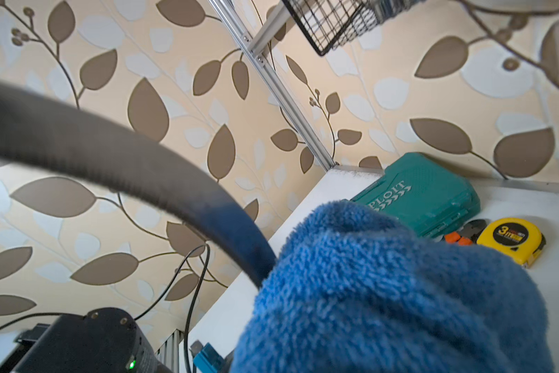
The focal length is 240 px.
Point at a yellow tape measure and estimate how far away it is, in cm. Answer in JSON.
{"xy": [511, 235], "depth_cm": 30.5}
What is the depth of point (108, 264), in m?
0.67
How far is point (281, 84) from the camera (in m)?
0.73
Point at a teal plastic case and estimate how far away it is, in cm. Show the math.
Location: (418, 193)
Opposite edges: (383, 175), (468, 219)
Apparent size = √((468 - 383)² + (219 - 175)²) = 96 px
True size ≈ 17.0 cm
Distance = focal length × true size / apparent size = 240 × 17.0 / 96 = 42.5 cm
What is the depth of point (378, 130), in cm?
55.2
